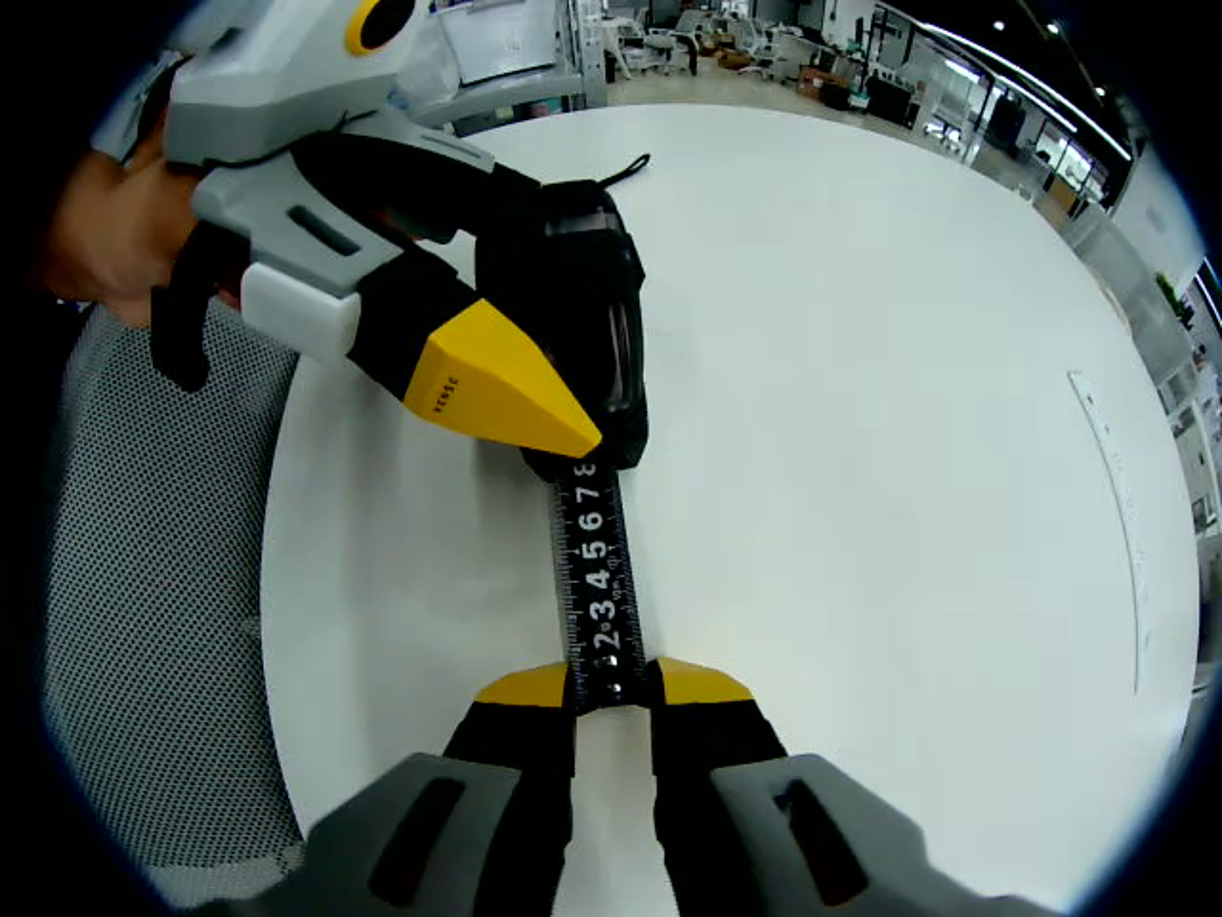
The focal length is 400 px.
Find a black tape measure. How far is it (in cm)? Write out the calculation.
Position in the image: (596, 591)
Edges: (557, 591), (633, 581)
Span in pixels = sqrt((633 - 557)**2 + (591 - 581)**2) = 77 px
Actual span ~ 2.3 cm
Distance = focal length * actual span / span in pixels = 400 * 2.3 / 77 = 11.9 cm
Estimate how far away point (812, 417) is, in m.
0.157
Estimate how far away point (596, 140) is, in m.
0.278
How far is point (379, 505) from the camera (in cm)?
15.2
